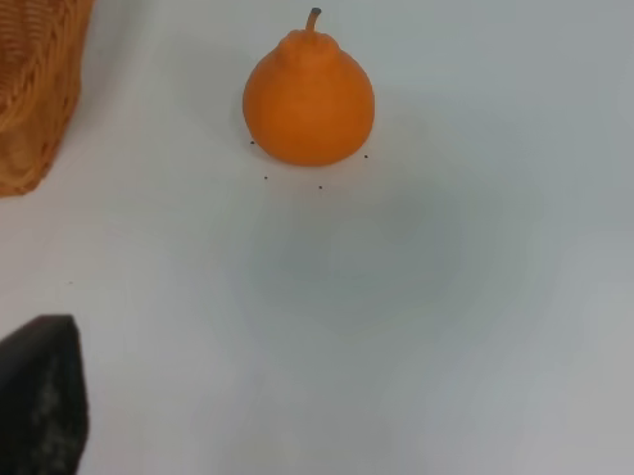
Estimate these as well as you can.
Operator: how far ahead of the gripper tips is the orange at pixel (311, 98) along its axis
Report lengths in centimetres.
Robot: 34.3 centimetres
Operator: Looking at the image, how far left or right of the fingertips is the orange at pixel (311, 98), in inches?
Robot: 1.0 inches left
